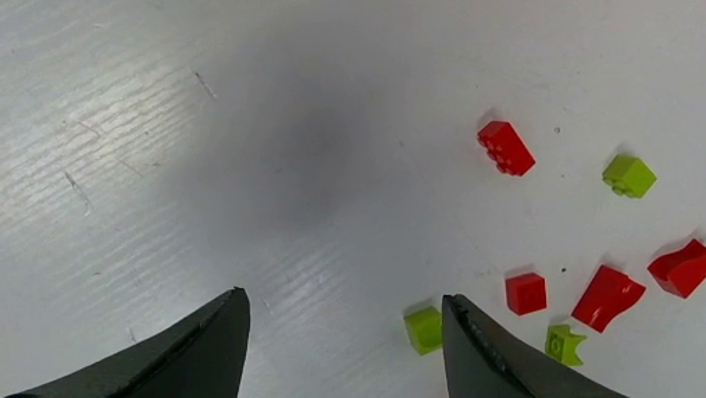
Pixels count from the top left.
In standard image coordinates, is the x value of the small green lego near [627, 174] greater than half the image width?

Yes.

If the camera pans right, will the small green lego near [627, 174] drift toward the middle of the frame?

Yes.

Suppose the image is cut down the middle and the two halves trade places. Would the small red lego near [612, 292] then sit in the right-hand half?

No.

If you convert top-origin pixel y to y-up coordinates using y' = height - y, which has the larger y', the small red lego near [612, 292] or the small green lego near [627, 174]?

The small green lego.

